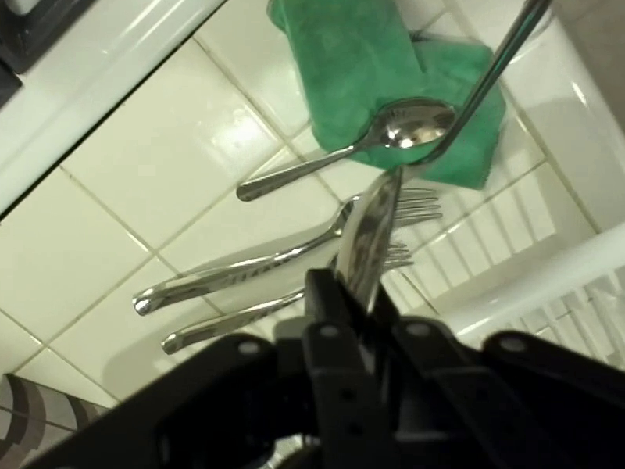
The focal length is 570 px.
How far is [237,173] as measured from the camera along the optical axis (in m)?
0.345

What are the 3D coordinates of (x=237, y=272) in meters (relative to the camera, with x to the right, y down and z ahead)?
(-0.049, 0.025, 0.370)

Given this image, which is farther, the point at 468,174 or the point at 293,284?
the point at 293,284

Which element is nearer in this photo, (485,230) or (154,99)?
(154,99)

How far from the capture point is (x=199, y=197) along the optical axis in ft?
1.146

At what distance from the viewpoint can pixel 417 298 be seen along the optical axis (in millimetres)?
400

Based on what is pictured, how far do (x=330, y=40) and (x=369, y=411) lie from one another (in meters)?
0.222

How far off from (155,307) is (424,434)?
29.8 cm

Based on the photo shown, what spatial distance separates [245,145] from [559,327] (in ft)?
0.839

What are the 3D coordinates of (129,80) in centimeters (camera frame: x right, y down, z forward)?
(-10.3, -8.7, 31.5)

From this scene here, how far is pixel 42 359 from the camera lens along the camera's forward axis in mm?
392

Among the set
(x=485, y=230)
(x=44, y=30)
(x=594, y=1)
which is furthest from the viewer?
(x=594, y=1)

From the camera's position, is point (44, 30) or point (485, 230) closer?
point (44, 30)

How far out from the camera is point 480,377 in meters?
0.107

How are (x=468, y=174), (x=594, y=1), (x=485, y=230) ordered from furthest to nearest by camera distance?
1. (x=594, y=1)
2. (x=485, y=230)
3. (x=468, y=174)

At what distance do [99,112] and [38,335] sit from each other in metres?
0.170

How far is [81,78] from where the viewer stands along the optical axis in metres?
0.311

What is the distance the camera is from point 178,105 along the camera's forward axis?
32.2cm

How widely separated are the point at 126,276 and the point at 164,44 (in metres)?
0.151

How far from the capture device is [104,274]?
0.367 meters

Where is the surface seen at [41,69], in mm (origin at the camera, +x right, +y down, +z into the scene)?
(-153, -93, 307)

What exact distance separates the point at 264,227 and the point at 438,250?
114mm

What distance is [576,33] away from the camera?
1291 millimetres
